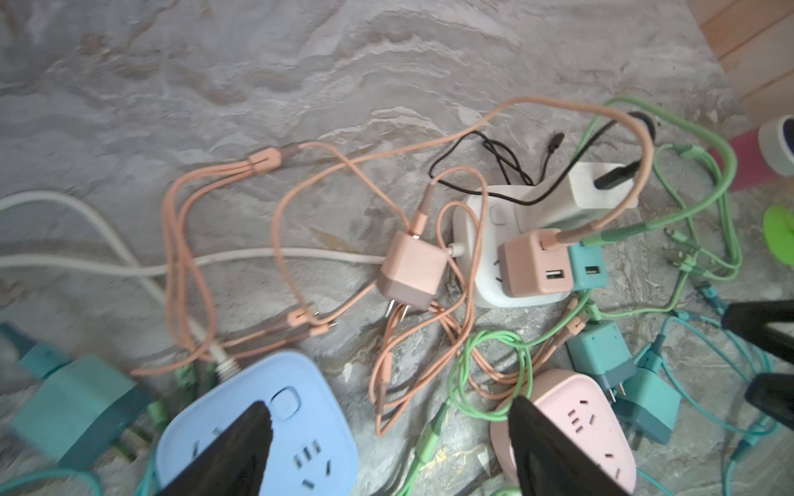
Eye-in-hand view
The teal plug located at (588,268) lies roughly 6.9 inches from the fingertips.
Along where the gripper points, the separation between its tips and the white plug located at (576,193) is 4.6 inches.
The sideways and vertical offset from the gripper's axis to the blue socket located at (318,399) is 1.8 inches to the left and 2.9 inches down.
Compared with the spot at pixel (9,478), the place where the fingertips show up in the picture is higher.
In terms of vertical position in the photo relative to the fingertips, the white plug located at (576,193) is further up.
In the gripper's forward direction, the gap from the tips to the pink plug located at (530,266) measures 3.9 inches.
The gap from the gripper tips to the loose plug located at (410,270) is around 4.6 inches.
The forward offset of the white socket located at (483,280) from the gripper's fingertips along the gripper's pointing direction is 5.0 inches.
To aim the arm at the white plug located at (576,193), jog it 4.9 inches to the right and 1.5 inches up.
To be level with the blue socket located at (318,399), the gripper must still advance 2.4 inches.
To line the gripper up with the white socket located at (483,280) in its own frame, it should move 3.0 inches to the right and 1.2 inches down.
